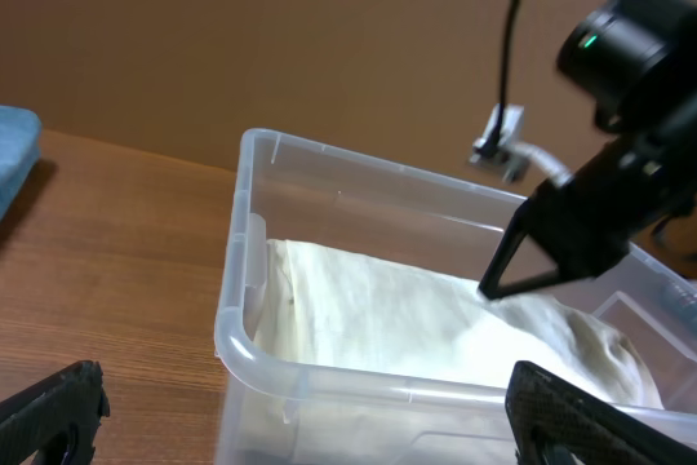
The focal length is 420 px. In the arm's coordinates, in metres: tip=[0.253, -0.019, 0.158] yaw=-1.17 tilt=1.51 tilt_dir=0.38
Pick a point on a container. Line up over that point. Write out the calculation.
Container: at (320, 415)
Spot straight below the gripper: below the picture
Error right in the picture ≈ 0.027 m
Error up in the picture ≈ 0.048 m
Picture right, in the arm's axes = (cos(yaw), sin(yaw)) = (cos(-1.17), sin(-1.17)) = (0.390, -0.921)
Picture up, in the arm's axes = (-sin(yaw), cos(yaw)) = (0.921, 0.390)
Move = error right × picture right + error up × picture up = 0.027 × (0.390, -0.921) + 0.048 × (0.921, 0.390) = (0.055, -0.006) m
Goal = tip + move = (0.253, -0.019) + (0.055, -0.006) = (0.308, -0.025) m
Distance to move = √(0.055² + (-0.006)²) = 0.055 m
Lined up before the move (within 0.02 m)? 0.055 ≥ 0.02, so no
